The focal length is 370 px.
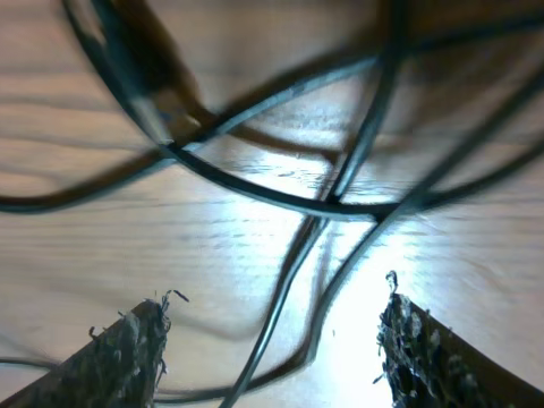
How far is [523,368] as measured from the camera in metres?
0.146

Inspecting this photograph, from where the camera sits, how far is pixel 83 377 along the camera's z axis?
0.061 meters

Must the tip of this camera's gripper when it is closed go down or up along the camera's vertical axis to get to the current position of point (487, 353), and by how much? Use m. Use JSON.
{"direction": "down", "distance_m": 0.024}

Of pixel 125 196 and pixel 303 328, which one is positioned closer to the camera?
pixel 125 196

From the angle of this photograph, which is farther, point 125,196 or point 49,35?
point 125,196

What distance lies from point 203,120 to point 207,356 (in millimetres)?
123

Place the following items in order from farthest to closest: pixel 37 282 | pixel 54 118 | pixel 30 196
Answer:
pixel 37 282, pixel 30 196, pixel 54 118

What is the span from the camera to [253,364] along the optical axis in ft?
0.577

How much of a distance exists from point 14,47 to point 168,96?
50 millimetres

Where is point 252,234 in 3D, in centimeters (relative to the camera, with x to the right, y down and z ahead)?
(-0.7, 1.1, 13.3)

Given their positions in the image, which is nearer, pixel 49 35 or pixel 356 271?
pixel 49 35

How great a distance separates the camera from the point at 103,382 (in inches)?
2.66

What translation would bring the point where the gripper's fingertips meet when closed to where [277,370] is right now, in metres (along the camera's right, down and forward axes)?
(0.005, 0.045, 0.082)

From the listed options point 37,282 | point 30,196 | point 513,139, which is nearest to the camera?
point 513,139

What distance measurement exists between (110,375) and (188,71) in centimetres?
7.9

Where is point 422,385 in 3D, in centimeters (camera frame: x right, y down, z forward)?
(3.3, 3.9, 8.0)

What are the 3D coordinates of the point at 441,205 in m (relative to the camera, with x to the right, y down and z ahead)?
(0.052, 0.001, 0.113)

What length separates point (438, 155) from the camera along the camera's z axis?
10.5cm

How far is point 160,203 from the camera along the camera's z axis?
133 mm

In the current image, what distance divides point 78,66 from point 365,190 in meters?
0.096

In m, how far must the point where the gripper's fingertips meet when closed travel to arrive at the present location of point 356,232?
0.049

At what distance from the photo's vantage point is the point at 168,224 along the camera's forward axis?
13.8cm

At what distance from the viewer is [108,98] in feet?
0.372

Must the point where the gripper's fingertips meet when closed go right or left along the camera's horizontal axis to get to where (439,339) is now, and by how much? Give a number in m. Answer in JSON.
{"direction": "right", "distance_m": 0.034}

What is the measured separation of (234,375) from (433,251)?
12.0 centimetres

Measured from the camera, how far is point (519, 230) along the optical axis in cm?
11.3

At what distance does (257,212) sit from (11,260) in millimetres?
126
